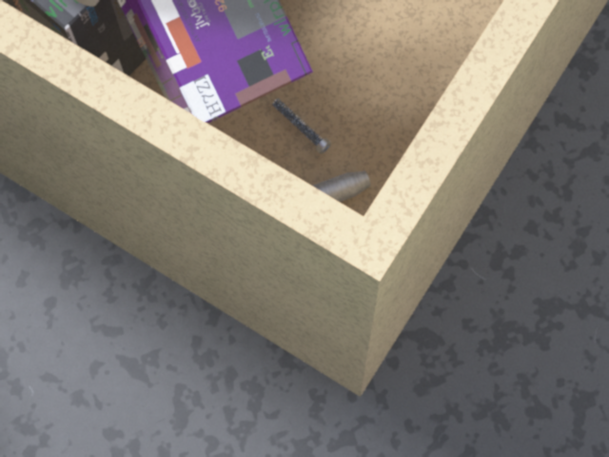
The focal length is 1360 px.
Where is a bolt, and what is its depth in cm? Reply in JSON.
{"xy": [303, 127], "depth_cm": 52.8}
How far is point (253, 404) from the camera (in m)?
0.505
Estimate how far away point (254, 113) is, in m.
0.535
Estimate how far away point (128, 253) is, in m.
0.522
